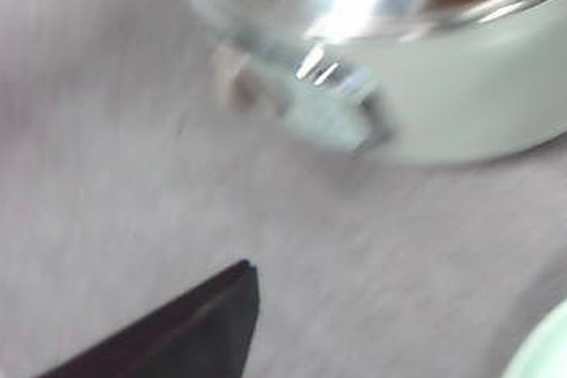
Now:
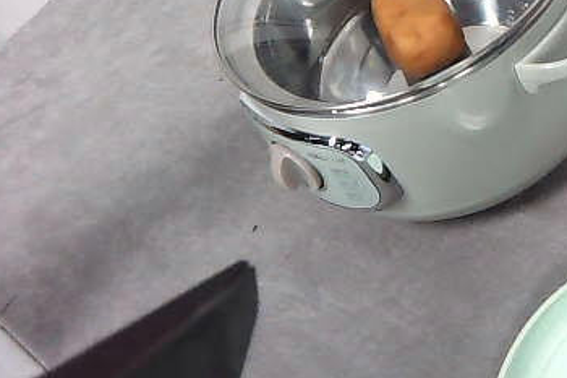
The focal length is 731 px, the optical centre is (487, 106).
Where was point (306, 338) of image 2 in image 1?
hidden
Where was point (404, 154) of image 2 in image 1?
[408, 95]
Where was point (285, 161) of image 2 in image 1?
[238, 79]
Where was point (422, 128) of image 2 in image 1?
[440, 71]
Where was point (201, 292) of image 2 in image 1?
on the gripper
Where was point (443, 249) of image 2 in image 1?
[427, 196]
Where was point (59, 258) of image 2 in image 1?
out of view
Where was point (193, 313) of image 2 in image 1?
on the gripper
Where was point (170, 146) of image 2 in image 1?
out of view
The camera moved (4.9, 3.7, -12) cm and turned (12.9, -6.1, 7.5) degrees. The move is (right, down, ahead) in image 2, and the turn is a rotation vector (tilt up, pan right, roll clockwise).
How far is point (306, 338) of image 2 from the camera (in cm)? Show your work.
Match in image 1: hidden, so can't triangulate
Depth by eye ~ 47.0 cm
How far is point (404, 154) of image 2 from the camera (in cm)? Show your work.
Match in image 1: (408, 95)
Lens distortion: small
Corrected for the turn = (408, 95) rotated by (-12.9, 6.1, -7.5) degrees = (495, 267)
Parallax in y = 267 - 154 = 113 px
Pixels from centre = 267 - 106 = 161 px
Depth = (focal length * move down - pixels from centre * move ahead) / parallax = (731 * 3.7 - 161 * (-12)) / 113 = (2704.7 - (-1932)) / 113 = 4636.7 / 113 = 41.0 cm
